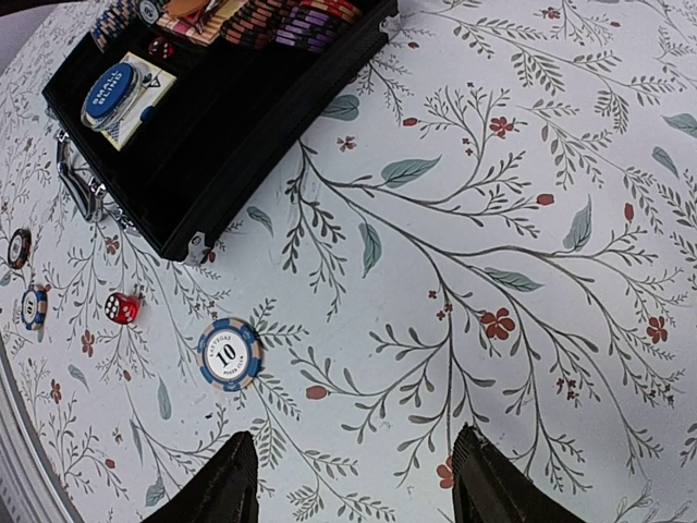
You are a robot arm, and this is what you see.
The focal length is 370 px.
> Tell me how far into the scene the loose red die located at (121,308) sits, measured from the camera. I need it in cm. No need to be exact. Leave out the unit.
20
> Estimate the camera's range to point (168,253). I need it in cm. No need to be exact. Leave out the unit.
18
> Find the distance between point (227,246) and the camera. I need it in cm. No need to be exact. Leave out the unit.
20
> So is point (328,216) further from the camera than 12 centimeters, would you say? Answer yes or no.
yes
